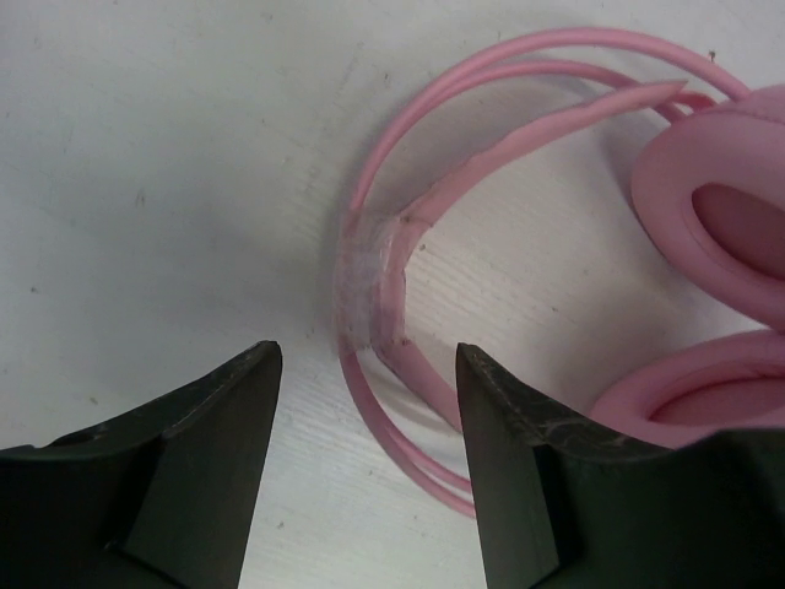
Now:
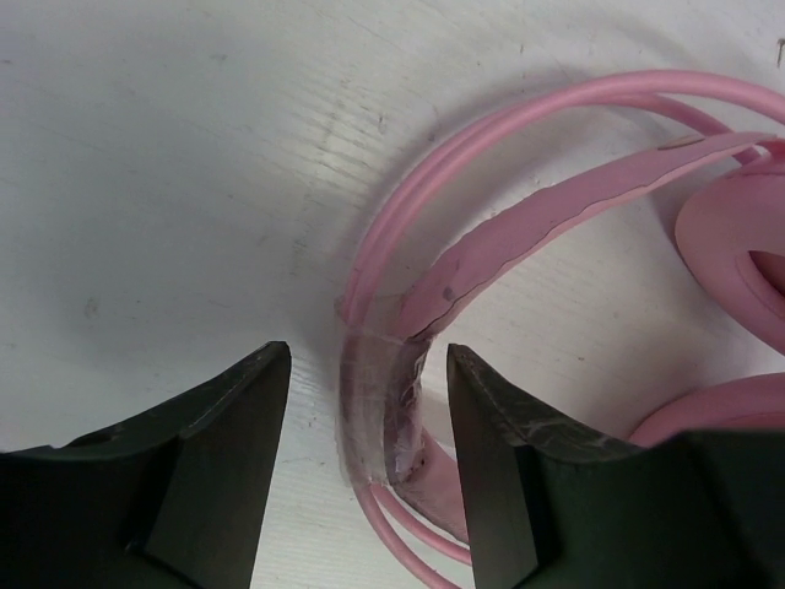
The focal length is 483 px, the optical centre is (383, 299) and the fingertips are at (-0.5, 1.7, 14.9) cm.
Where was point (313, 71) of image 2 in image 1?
[336, 33]
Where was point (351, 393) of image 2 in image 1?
[346, 265]
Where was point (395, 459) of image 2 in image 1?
[379, 329]
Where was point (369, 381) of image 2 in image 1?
[363, 253]
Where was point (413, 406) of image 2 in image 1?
[398, 290]
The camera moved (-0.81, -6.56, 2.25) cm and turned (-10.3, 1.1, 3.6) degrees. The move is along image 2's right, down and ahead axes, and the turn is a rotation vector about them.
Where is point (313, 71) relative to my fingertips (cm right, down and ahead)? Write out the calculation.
Match in image 1: (336, 33)
Lens distortion: small
Corrected for the turn = (336, 33) rotated by (10.3, -1.1, -3.6) degrees = (298, -90)
Disparity in y = -90 - 71 = -161 px
Pixels from centre = -90 - 299 = -389 px
Depth = (focal length * move down - pixels from centre * move ahead) / disparity = (483 * (-6.56) - (-389) * 2.25) / (-161) = (-3168.48 - (-875.25)) / (-161) = -2293.23 / (-161) = 14.2 cm
Right of the camera = (x - centre x) * depth / focal length = (313 - 383) * 14.2 / 483 = -2.1 cm
Down from the camera = (y - centre y) * depth / focal length = (71 - 299) * 14.2 / 483 = -6.7 cm
From the fingertips = (right, down, depth) - fingertips = (-2.1, -6.7, 14.2) - (-0.5, 1.7, 14.9) = (-1.6, -8.4, -0.7) cm
Would closing now pinch that exact spot? no
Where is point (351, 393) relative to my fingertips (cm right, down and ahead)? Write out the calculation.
Match in image 1: (346, 265)
Lens distortion: small
Corrected for the turn = (346, 265) rotated by (10.3, -1.1, -3.6) degrees = (331, 178)
Disparity in y = 178 - 393 = -215 px
Pixels from centre = 178 - 299 = -121 px
Depth = (focal length * move down - pixels from centre * move ahead) / disparity = (483 * (-6.56) - (-121) * 2.25) / (-215) = (-3168.48 - (-272.25)) / (-215) = -2896.23 / (-215) = 13.5 cm
Right of the camera = (x - centre x) * depth / focal length = (351 - 383) * 13.5 / 483 = -0.9 cm
Down from the camera = (y - centre y) * depth / focal length = (393 - 299) * 13.5 / 483 = 2.6 cm
From the fingertips = (right, down, depth) - fingertips = (-0.9, 2.6, 13.5) - (-0.5, 1.7, 14.9) = (-0.4, 0.9, -1.4) cm
Would closing now pinch that exact spot? yes
